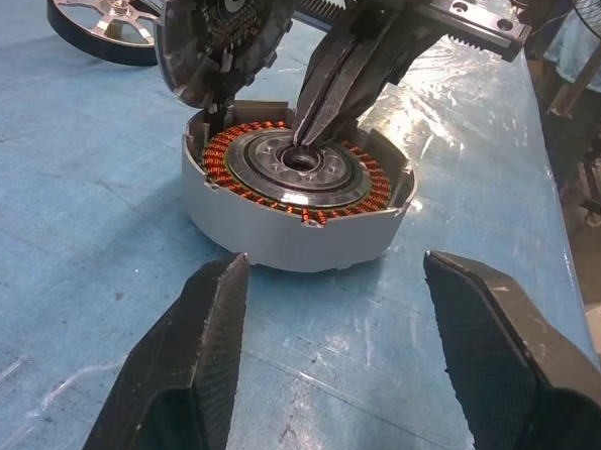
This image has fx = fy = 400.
i need the depth for the surface at (369, 152)
No need to be exact. Tell me briefly. Around 18cm.
Quick one: the surface at (370, 381) nearer the lens than the surface at (500, 121)? Reply YES or NO. YES.
How distant is the surface at (10, 296) from the surface at (370, 381)? No need to be exact. Tell me briefly. Around 12cm, point to point.
What's the z-distance of the surface at (319, 414) from the camera? No need to be exact. Tell me briefly. Its depth is about 11cm.
Find the depth of the surface at (10, 296). No need to be exact. Tell me briefly. Around 12cm.
Which one is less deep in the scene, the surface at (228, 24) or the surface at (44, 78)? Tell me briefly. Closer: the surface at (228, 24)
